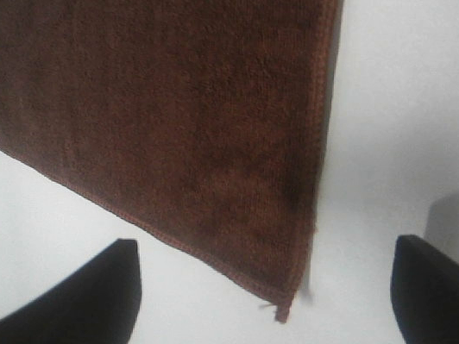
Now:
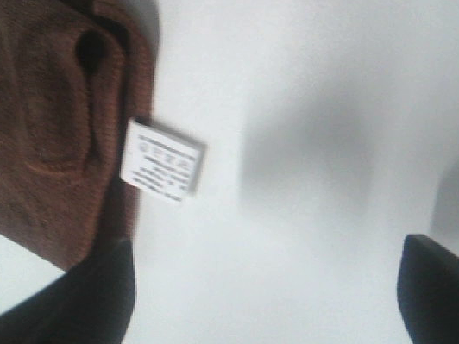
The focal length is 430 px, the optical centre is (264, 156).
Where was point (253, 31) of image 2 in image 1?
out of view
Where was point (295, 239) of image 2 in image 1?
[377, 32]
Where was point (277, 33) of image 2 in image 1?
out of view
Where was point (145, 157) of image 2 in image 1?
out of view
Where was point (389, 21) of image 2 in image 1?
out of view
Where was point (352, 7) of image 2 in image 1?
out of view
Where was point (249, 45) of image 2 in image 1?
out of view
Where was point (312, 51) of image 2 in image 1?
out of view
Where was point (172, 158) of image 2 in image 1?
out of view
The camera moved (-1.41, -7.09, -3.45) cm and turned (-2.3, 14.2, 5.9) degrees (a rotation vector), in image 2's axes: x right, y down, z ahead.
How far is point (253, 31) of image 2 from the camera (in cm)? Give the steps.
Same point in image 1: out of view, so can't triangulate
Depth by eye ≈ 13.9 cm
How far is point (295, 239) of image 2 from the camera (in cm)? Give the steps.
Same point in image 1: (377, 32)
Lens distortion: small
Without the rotation = (377, 32) rotated by (2.3, -14.2, -5.9) degrees = (255, 12)
Shift in y = 12 − 239 = -227 px
Pixels from centre = 12 − 156 = -144 px
Depth = (focal length × move down − pixels from centre × move ahead) ÷ shift = (430 × (-7.09) − (-144) × (-3.45)) ÷ (-227) = (-3048.7 − 496.8) ÷ (-227) = -3545.5 ÷ (-227) = 15.6 cm
